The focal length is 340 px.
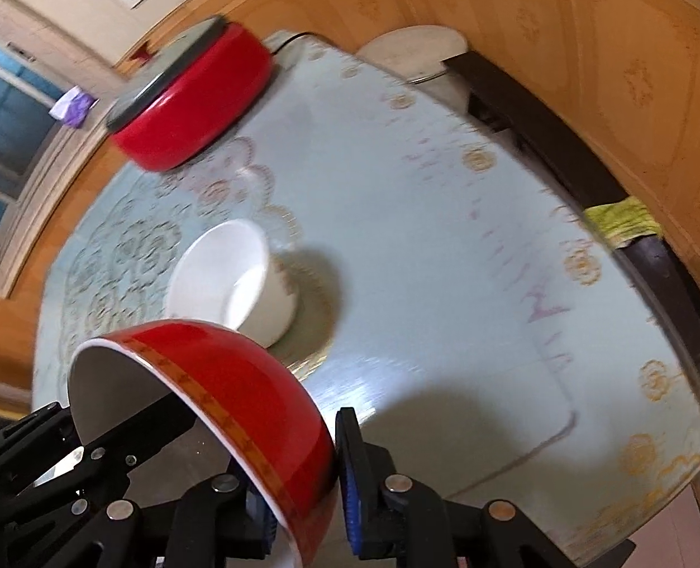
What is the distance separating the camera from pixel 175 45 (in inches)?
15.64

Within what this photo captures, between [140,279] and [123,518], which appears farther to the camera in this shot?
[140,279]

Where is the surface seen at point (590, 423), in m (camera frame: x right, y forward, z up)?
(0.150, 0.158, -0.077)

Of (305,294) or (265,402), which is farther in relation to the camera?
(305,294)

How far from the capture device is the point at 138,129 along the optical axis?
0.414 metres

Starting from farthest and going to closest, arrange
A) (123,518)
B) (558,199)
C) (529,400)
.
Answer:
(558,199) → (529,400) → (123,518)

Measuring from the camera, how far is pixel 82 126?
3.142ft

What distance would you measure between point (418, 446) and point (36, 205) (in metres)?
1.732

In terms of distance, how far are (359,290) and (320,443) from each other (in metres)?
0.178

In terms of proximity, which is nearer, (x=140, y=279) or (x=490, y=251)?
(x=490, y=251)

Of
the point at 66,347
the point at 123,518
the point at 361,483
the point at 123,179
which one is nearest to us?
the point at 123,518

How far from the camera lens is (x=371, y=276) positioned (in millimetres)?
264

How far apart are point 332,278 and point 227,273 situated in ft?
0.328

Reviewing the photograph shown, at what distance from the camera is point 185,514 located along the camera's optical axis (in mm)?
54

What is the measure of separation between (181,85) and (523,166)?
0.440 metres

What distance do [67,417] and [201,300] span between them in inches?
7.05

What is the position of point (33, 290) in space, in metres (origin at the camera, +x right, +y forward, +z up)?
(-1.714, 1.288, 0.027)

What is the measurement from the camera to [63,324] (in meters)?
0.522

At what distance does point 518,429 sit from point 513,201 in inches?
6.41

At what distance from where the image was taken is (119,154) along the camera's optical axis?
1133mm

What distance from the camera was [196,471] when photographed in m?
0.134

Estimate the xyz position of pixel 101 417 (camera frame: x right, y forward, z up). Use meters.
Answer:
(-0.105, 0.109, -0.055)

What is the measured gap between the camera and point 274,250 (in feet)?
1.050
